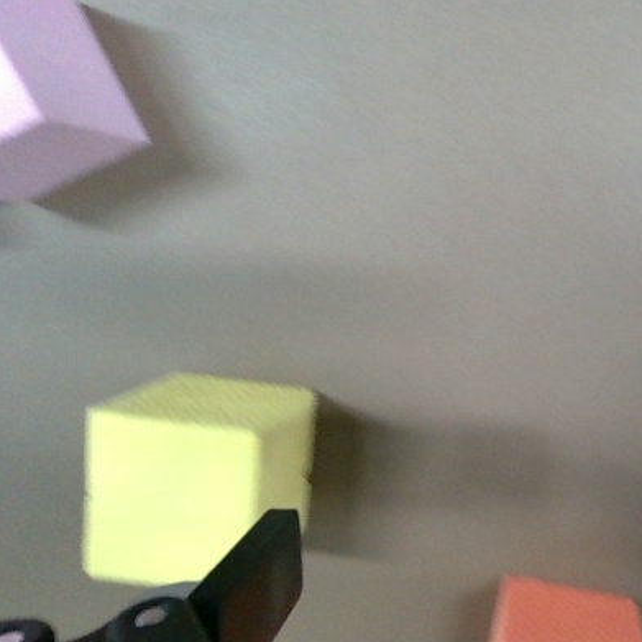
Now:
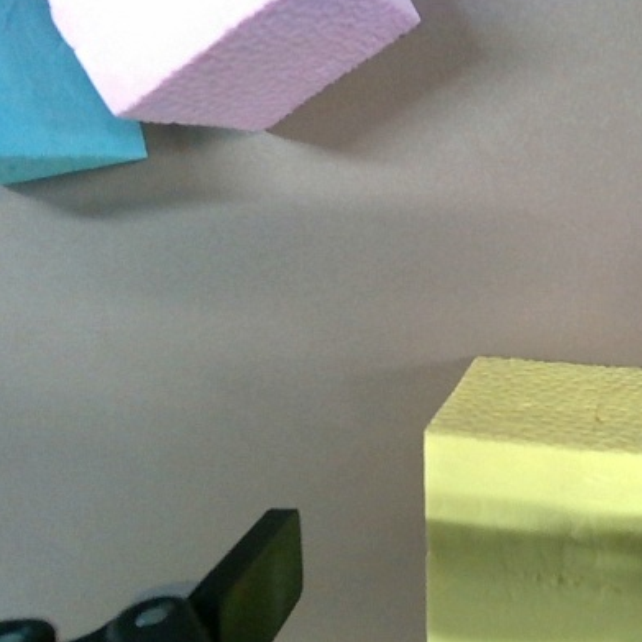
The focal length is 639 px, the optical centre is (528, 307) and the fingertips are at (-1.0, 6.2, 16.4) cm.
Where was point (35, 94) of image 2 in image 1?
out of view
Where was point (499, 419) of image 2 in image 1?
[152, 406]
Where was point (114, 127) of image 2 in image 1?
out of view
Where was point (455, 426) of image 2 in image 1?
[115, 408]
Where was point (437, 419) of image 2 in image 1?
[105, 404]
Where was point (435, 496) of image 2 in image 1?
[95, 457]
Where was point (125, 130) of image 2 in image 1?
out of view
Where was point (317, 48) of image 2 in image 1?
[60, 158]
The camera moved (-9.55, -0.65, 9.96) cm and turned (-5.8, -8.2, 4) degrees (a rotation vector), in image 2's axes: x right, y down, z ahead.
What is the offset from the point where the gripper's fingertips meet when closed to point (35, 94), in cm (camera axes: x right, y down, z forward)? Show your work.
In image 1: out of view, so can't triangulate
Depth ≈ 16.3 cm
Right of the camera = (x - centre x) × depth / focal length = (35 - 528) × 16.3 / 639 = -12.6 cm
Down from the camera = (y - centre y) × depth / focal length = (94 - 307) × 16.3 / 639 = -5.4 cm
Offset = (right, down, depth) - fingertips = (-12.6, -5.4, 16.3) - (-1.0, 6.2, 16.4) = (-11.6, -11.6, -0.1) cm
Between the fingers? no
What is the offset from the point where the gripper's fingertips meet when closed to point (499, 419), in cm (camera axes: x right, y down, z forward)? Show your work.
In image 1: (152, 406)
Lens distortion: small
Without the rotation = (152, 406) rotated by (5.8, 8.2, -4) degrees = (275, 357)
Parallax in x = 275 - 499 = -224 px
Pixels from centre = 275 - 528 = -253 px
Depth = (focal length × move right - pixels from centre × move ahead) / parallax = (639 × (-9.55) - (-253) × 9.96) / (-224) = (-6102.45 - (-2519.88)) / (-224) = -3582.57 / (-224) = 16.0 cm
Right of the camera = (x - centre x) × depth / focal length = (499 - 528) × 16.0 / 639 = -0.7 cm
Down from the camera = (y - centre y) × depth / focal length = (419 - 307) × 16.0 / 639 = 2.8 cm
Offset = (right, down, depth) - fingertips = (-0.7, 2.8, 16.0) - (-1.0, 6.2, 16.4) = (0.3, -3.4, -0.4) cm
Between the fingers? no
